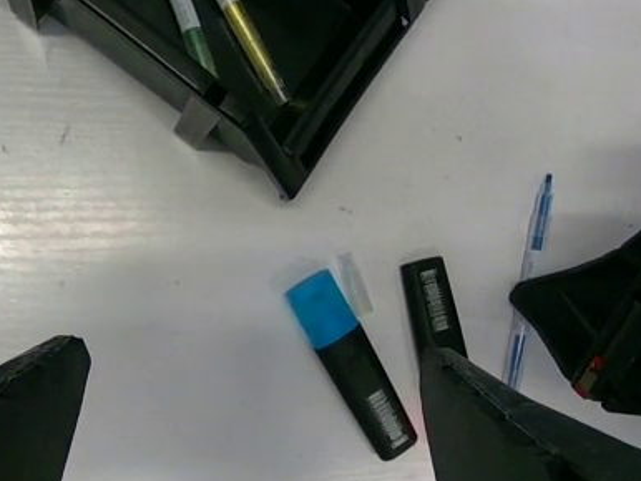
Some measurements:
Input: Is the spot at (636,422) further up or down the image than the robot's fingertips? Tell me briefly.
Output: The spot at (636,422) is further down in the image.
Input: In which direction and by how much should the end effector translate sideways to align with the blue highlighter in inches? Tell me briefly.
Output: 1.5 inches to the right, roughly.
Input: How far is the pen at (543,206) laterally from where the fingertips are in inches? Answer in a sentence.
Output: It's 6.2 inches to the right.
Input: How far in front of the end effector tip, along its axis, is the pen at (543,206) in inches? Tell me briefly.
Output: Still 7.4 inches.
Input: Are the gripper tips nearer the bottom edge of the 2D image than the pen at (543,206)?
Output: Yes.
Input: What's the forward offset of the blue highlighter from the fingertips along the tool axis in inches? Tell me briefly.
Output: Close to 4.0 inches.
